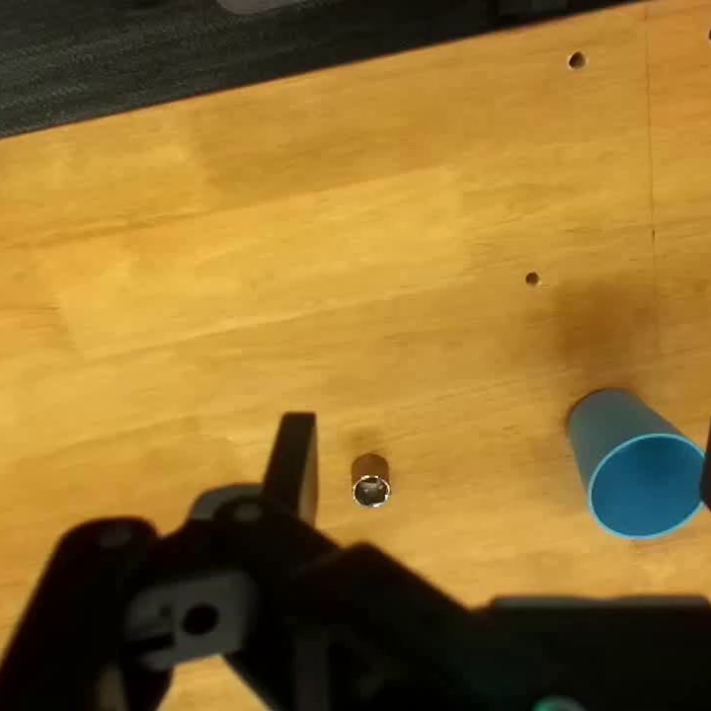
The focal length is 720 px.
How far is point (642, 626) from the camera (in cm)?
9.2
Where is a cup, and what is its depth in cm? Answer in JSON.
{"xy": [641, 462], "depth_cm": 52.4}
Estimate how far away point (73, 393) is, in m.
0.501
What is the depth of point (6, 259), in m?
0.461
